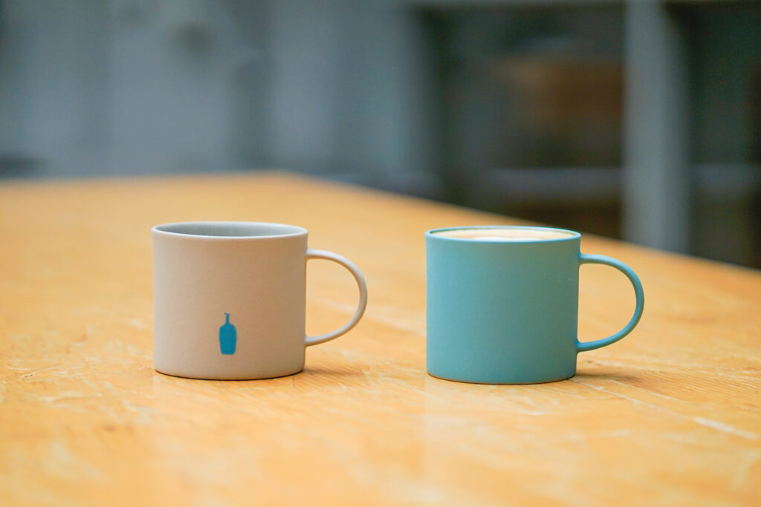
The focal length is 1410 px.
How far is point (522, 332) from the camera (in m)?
0.714
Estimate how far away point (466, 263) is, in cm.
71.3
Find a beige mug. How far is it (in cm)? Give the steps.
Position in the image: (235, 299)
Edge pixels: (154, 301), (366, 295)
Size in pixels = sqrt((366 - 154)**2 + (301 - 295)**2) = 212 px
Actual size ~ 10.9 cm
Depth = focal length * actual size / size in pixels = 1410 * 10.9 / 212 = 72.5 cm
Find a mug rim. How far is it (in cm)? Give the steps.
Position in the image: (227, 223)
Edge pixels: (151, 228), (306, 231)
Size in pixels = sqrt((306 - 151)**2 + (231 - 228)**2) = 155 px
Actual size ~ 8.4 cm
Depth = focal length * actual size / size in pixels = 1410 * 8.4 / 155 = 76.4 cm
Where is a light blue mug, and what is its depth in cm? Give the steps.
Position in the image: (507, 303)
Edge pixels: (426, 306), (643, 297)
Size in pixels = sqrt((643 - 426)**2 + (306 - 297)**2) = 217 px
Actual size ~ 11.0 cm
Depth = focal length * actual size / size in pixels = 1410 * 11.0 / 217 = 71.5 cm
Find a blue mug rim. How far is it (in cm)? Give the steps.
Position in the image: (471, 240)
Edge pixels: (425, 232), (580, 234)
Size in pixels = sqrt((580 - 425)**2 + (234 - 232)**2) = 155 px
Actual size ~ 8.1 cm
Depth = focal length * actual size / size in pixels = 1410 * 8.1 / 155 = 73.7 cm
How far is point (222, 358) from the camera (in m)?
0.722
